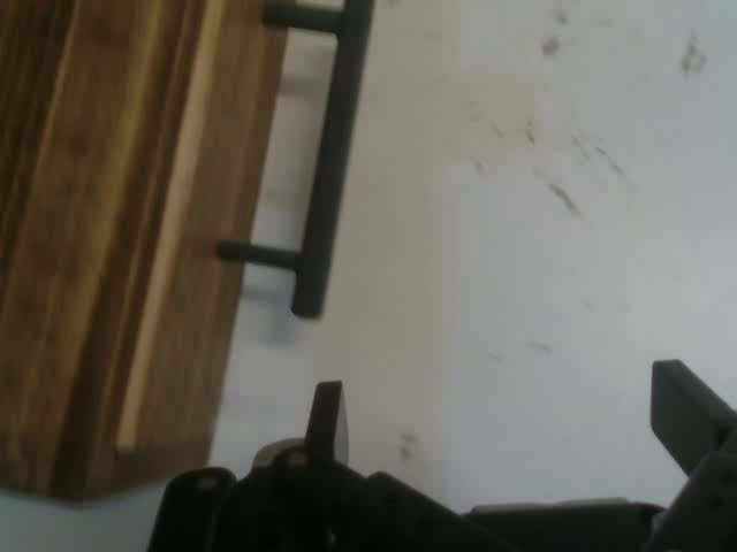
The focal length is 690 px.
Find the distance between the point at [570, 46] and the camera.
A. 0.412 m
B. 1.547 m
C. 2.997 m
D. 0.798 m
A
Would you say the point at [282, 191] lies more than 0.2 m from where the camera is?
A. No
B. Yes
B
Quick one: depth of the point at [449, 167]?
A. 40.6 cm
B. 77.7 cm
A
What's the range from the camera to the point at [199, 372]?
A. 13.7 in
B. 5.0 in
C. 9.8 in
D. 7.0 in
A
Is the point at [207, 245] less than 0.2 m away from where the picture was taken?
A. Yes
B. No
B
